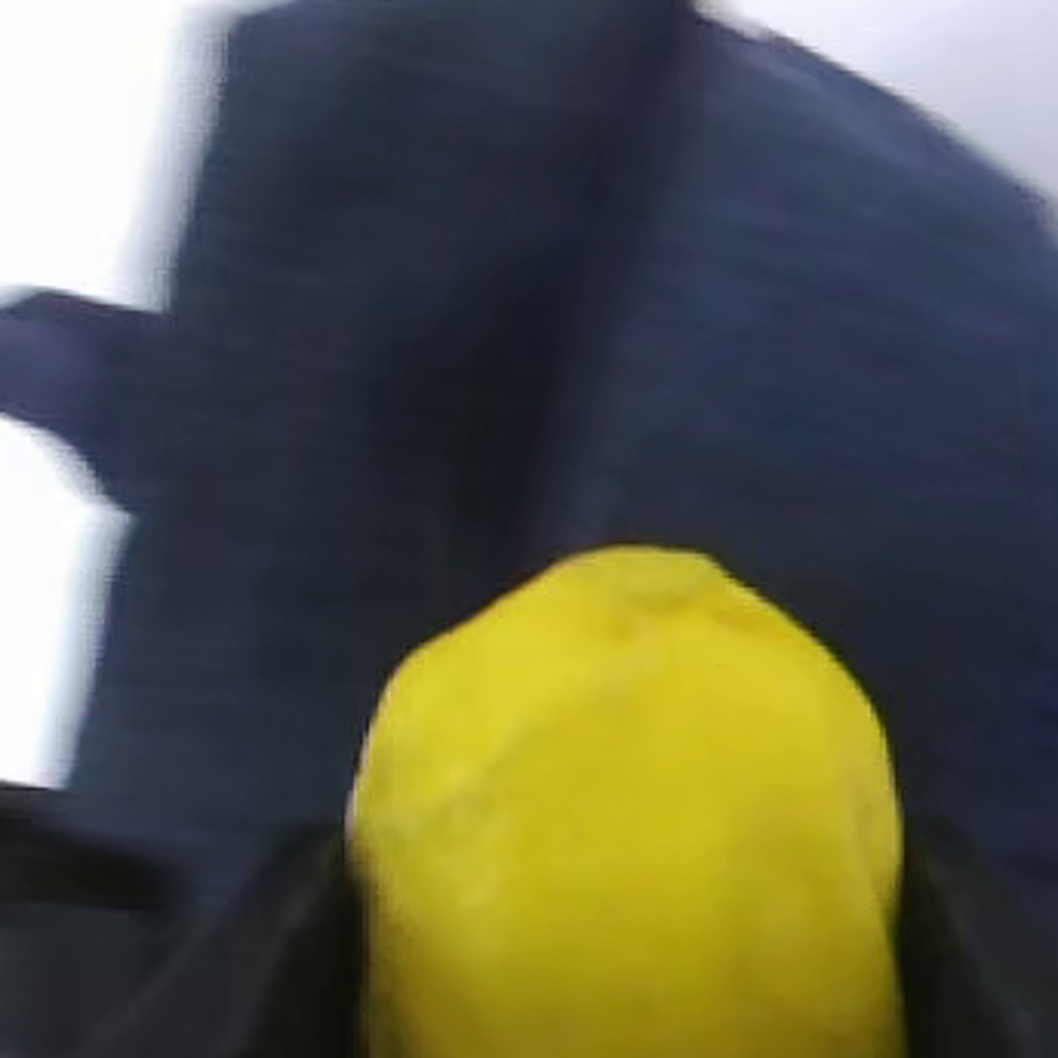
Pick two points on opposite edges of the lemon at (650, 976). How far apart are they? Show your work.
Actual span ≈ 3.6 cm
Endpoints: (364, 976), (899, 976)
Apparent span = 899 − 364 = 535 px
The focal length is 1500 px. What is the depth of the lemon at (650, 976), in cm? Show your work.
Depth = focal length × actual span ÷ apparent span = 1500 × 3.6 ÷ 535 = 10.1 cm
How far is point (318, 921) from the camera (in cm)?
9.9
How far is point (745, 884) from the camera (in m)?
0.099
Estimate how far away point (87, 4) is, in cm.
52.7
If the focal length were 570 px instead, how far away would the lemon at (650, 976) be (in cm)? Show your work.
Depth = focal length × actual span ÷ apparent span = 570 × 3.6 ÷ 535 = 3.8 cm
